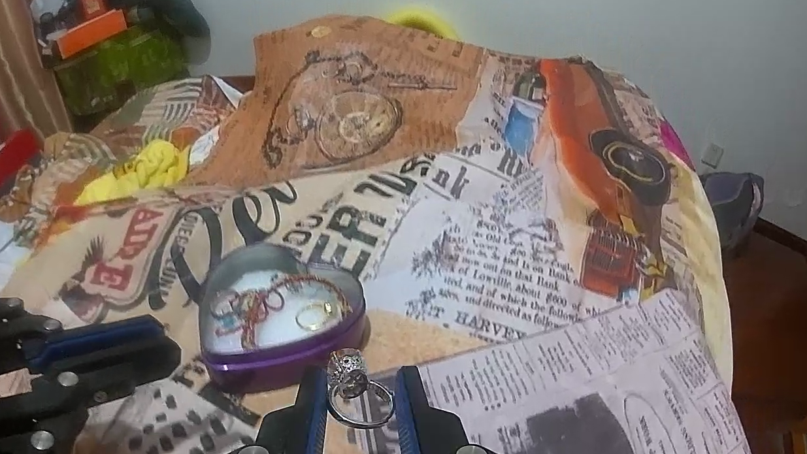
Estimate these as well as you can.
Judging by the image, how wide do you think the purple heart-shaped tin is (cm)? 9.7 cm
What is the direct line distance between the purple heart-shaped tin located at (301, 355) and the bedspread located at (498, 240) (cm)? 17.9 cm
